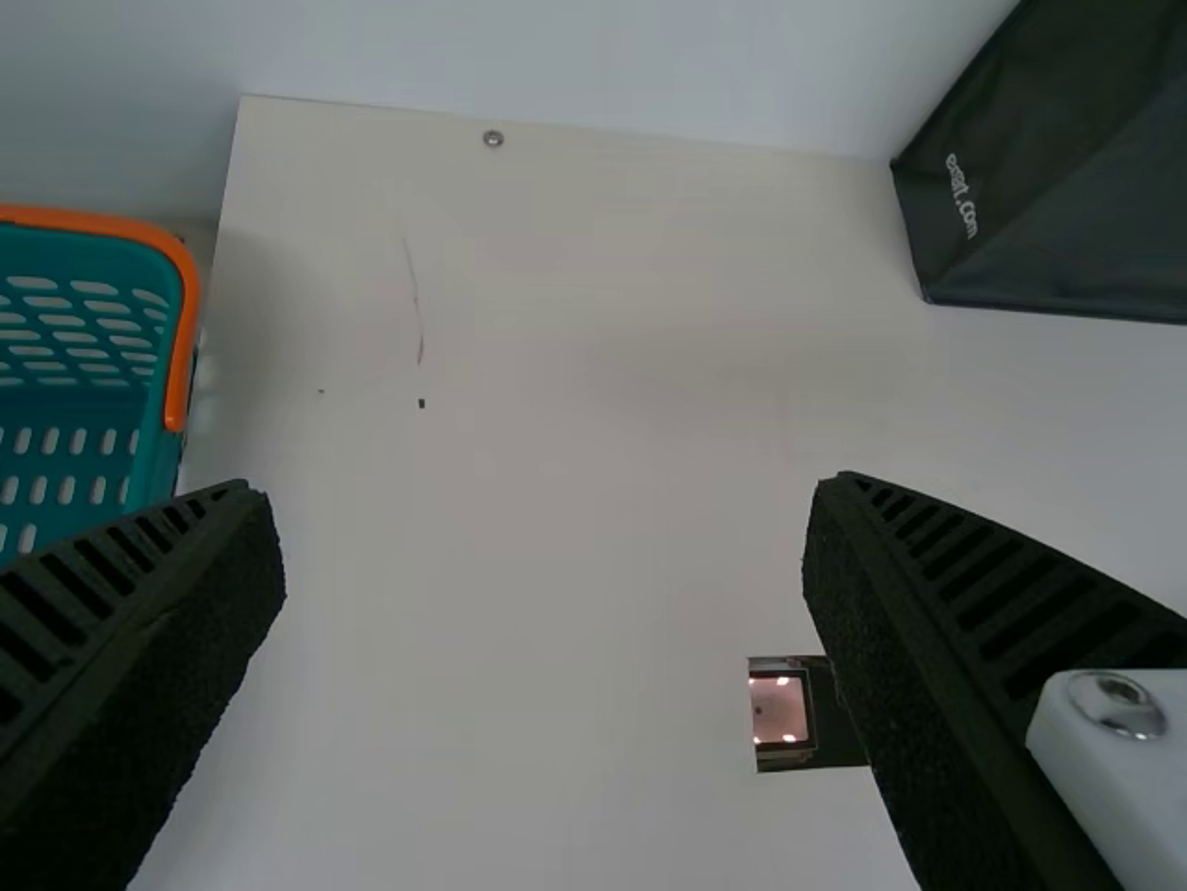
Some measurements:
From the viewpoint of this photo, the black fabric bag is 43 centimetres away.
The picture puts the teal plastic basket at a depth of 48 centimetres.
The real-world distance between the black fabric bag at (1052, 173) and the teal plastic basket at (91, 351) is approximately 62 centimetres.
